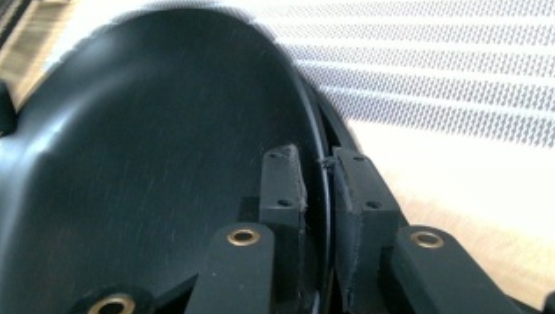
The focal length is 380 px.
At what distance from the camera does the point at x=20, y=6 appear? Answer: 0.357 m
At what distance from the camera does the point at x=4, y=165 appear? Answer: 0.237 m
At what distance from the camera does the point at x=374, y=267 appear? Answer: 0.077 m
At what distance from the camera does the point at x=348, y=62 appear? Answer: 0.174 m
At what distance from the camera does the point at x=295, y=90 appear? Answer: 0.137 m
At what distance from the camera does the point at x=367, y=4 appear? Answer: 0.182 m
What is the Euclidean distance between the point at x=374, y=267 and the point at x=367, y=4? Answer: 0.144 m
